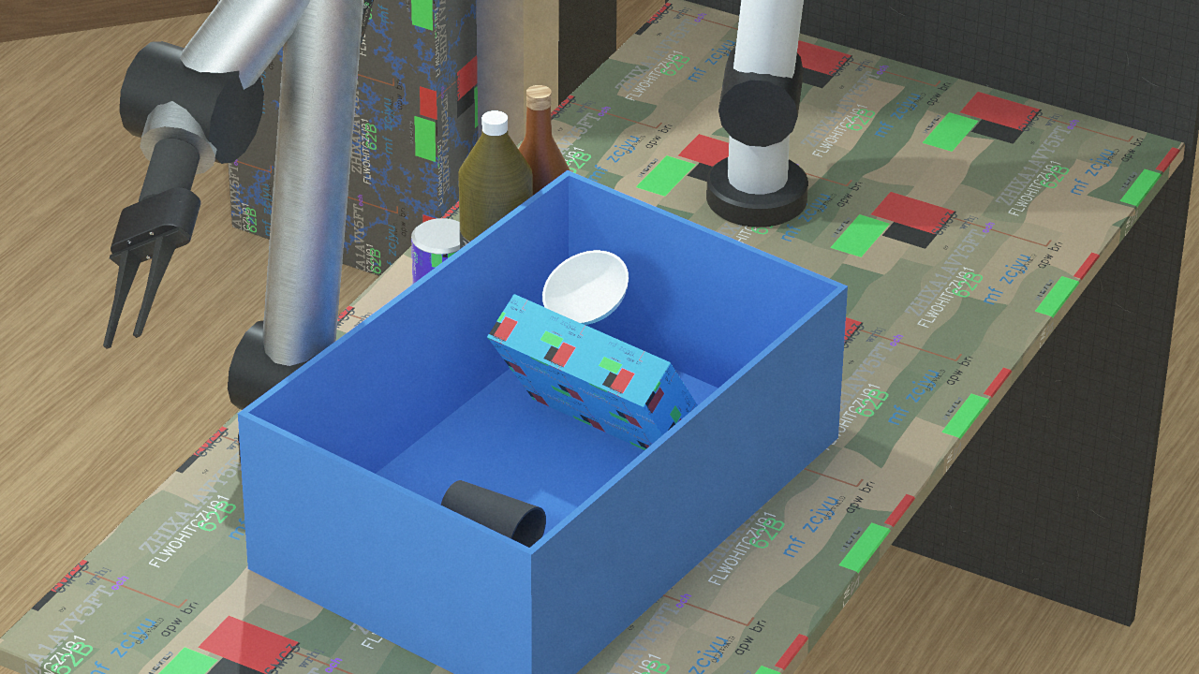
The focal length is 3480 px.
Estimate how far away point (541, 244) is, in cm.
417.0
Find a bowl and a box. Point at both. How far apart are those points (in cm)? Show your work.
Bowl: at (586, 286), depth ≈ 408.4 cm
Box: at (590, 373), depth ≈ 395.7 cm
Gap in the image plane ≈ 10.1 cm
Depth gap = 408.4 - 395.7 = 12.7 cm
Straight-line distance = √(gap in the image plane² + depth gap²) = √(10.1² + 12.7²) = 16.2 cm
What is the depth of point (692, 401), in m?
4.011
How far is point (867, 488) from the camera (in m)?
4.040
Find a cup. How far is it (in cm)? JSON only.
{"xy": [496, 512], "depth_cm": 389.1}
